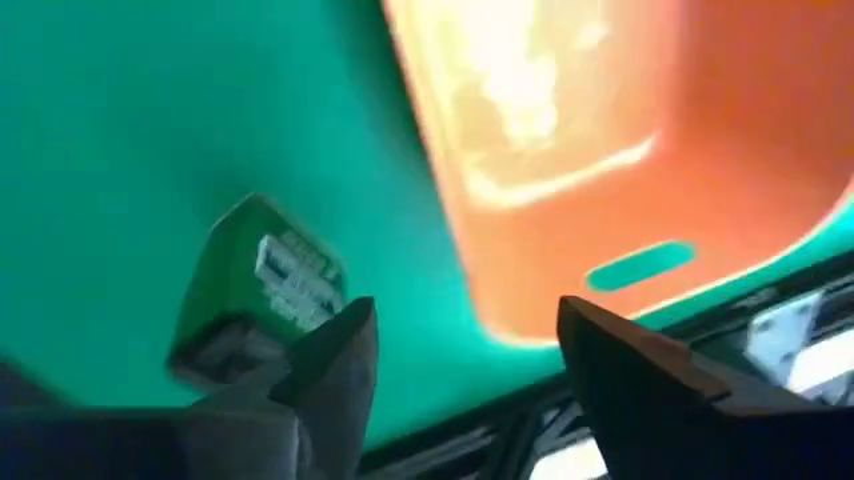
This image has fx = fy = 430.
(1) Along the approach axis only, how far from the fingertips to the green tin located at (254, 300)?
Solution: 0.025 meters
(2) If I wanted my jaws lined up with the green tin located at (254, 300), how far would I slide sideways?
Solution: left: 0.067 meters
